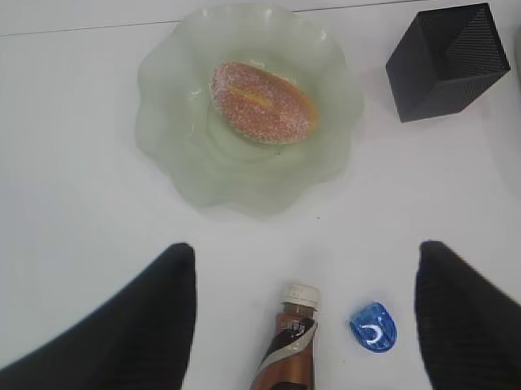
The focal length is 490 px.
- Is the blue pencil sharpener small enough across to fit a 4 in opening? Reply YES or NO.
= YES
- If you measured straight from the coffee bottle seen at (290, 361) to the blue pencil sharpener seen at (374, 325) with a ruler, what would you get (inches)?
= 4
